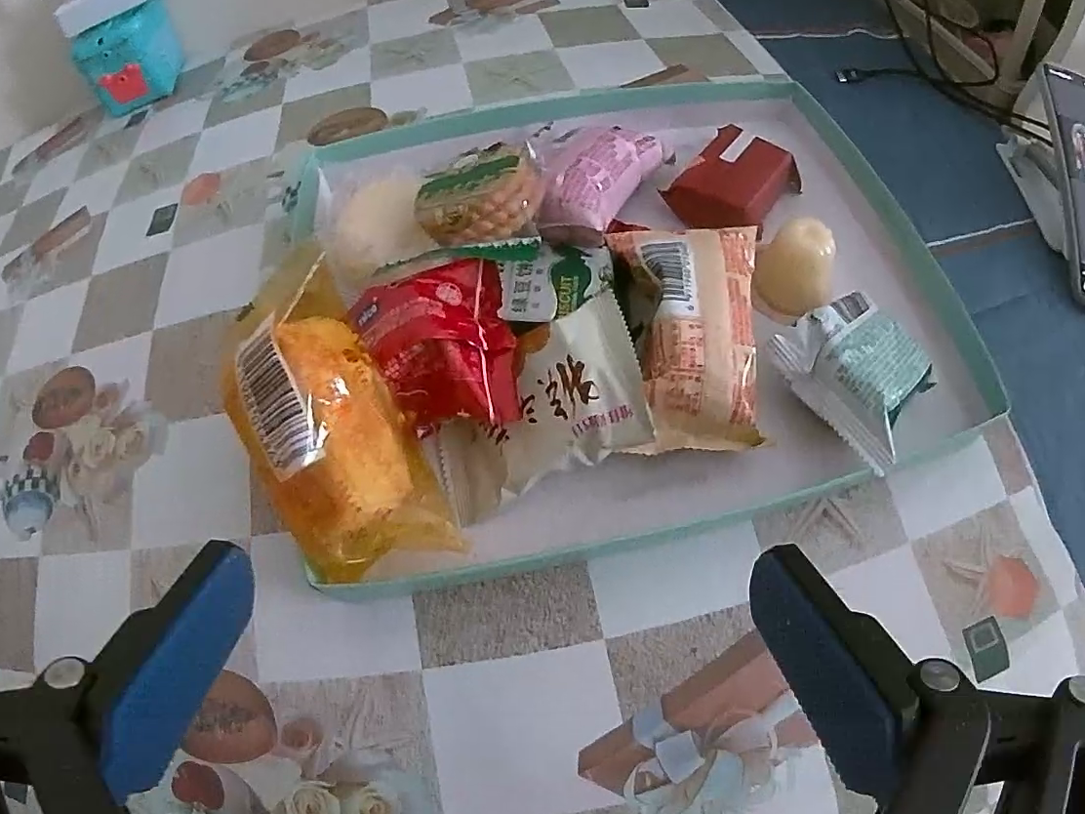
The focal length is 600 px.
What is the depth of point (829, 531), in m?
0.20
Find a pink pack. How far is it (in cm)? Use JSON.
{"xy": [599, 171], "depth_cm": 24.6}
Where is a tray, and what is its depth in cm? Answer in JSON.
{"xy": [892, 229], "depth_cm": 25.4}
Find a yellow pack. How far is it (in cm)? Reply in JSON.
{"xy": [321, 444], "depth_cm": 17.6}
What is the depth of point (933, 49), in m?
0.36
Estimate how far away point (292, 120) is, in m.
0.37
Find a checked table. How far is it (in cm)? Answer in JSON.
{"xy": [516, 669], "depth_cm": 19.5}
